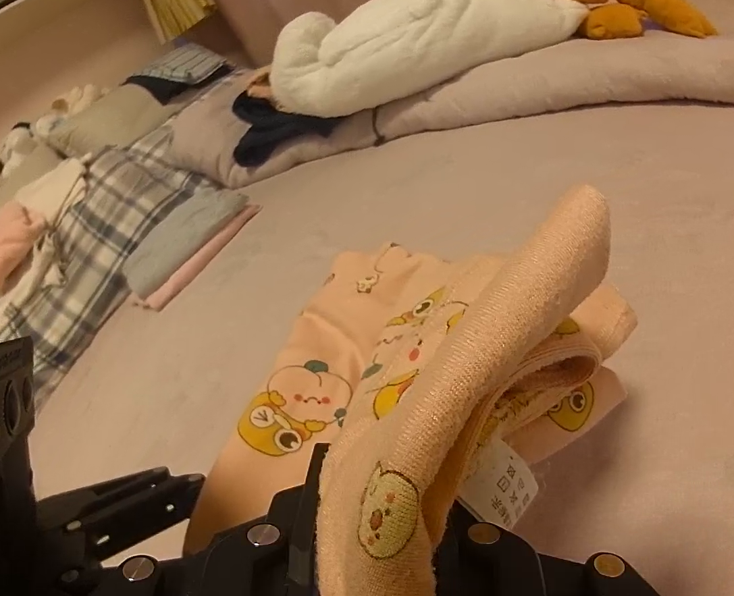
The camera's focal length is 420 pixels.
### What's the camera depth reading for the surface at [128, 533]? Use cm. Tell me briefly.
13.4 centimeters, roughly.

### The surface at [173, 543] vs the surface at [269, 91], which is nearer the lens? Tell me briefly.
The surface at [173, 543] is closest.

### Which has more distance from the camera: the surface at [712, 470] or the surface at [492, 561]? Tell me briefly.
Looks like the surface at [712, 470].

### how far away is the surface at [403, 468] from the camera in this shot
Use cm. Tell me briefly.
Roughly 6.6 centimeters.

